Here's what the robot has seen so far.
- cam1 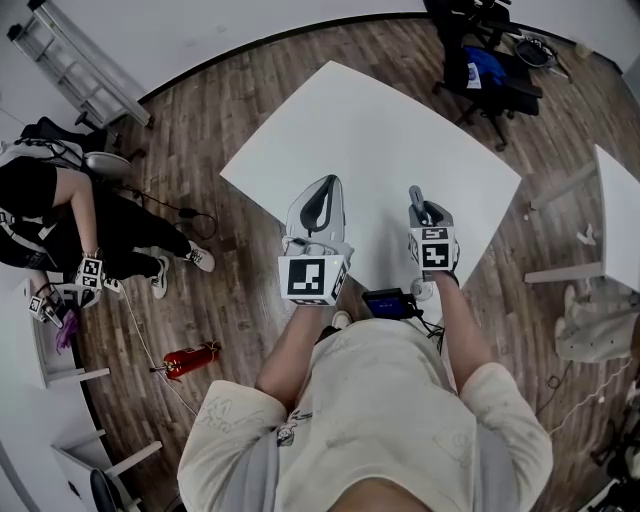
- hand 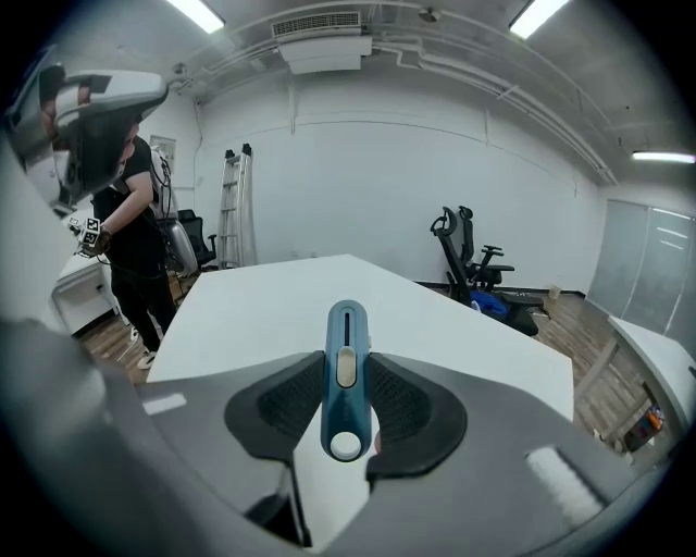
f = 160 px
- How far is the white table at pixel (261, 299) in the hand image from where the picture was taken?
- It's roughly 35.3 cm from the lens.
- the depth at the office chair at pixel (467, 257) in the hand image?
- 189.4 cm.
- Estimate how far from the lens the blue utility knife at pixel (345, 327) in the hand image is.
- About 11.1 cm from the camera.
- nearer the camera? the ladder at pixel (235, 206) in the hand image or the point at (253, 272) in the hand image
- Should be the point at (253, 272) in the hand image.
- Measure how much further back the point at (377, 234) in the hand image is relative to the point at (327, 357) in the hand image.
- 193.9 cm farther.
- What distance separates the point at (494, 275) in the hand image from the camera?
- I'd say 125.3 cm.
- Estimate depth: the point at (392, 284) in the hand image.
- The camera is 45.8 cm from the point at (392, 284) in the hand image.
